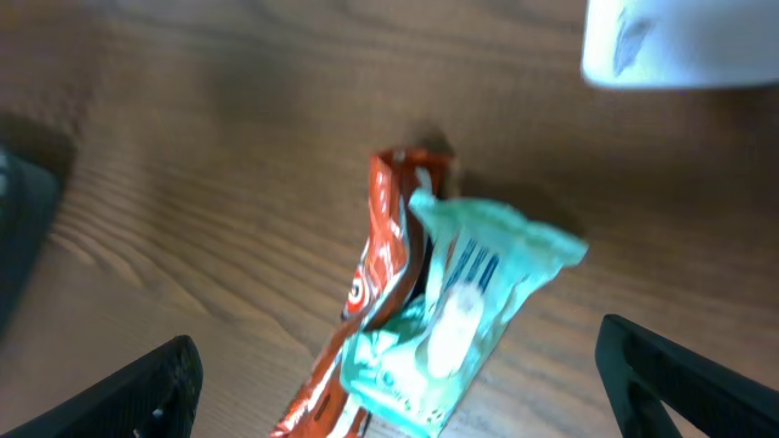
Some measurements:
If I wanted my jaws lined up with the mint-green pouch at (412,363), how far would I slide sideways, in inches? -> 0.4 right
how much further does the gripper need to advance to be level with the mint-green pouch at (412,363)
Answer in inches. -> 2.2
